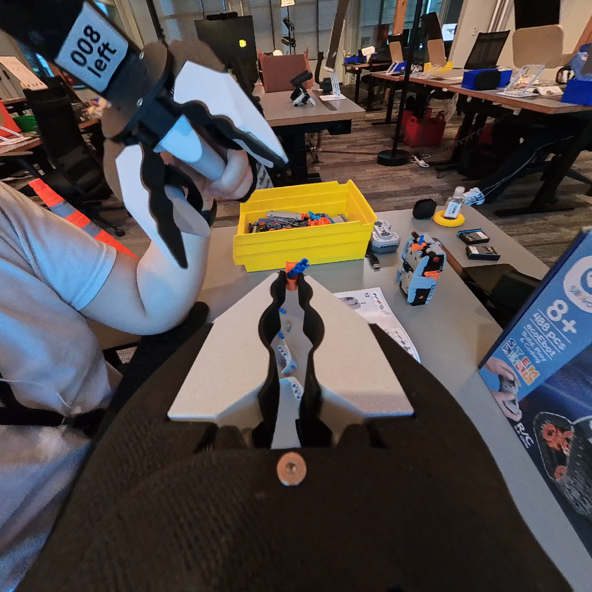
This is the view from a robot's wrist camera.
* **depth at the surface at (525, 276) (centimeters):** 39.8
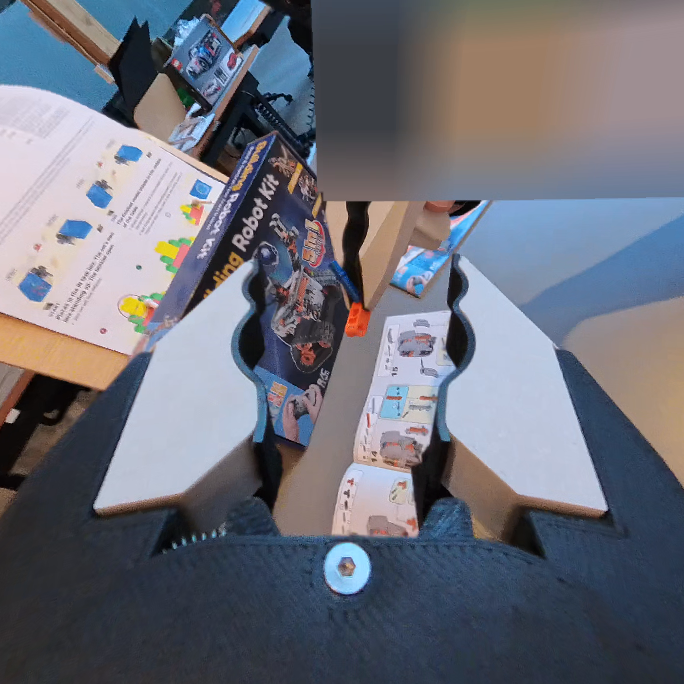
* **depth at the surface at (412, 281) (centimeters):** 51.2
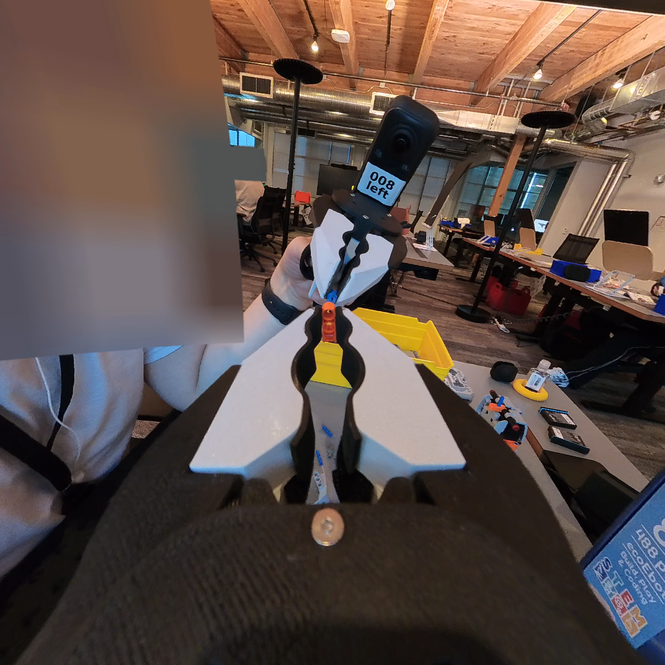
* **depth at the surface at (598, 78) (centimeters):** 404.1
